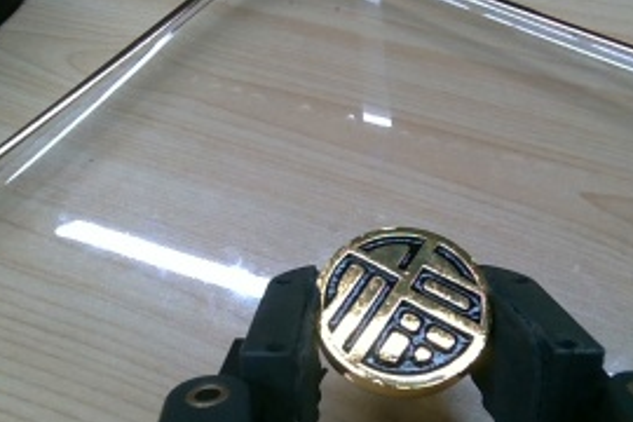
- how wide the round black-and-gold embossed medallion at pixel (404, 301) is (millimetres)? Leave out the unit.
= 28
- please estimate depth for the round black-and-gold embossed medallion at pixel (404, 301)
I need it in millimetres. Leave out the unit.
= 88
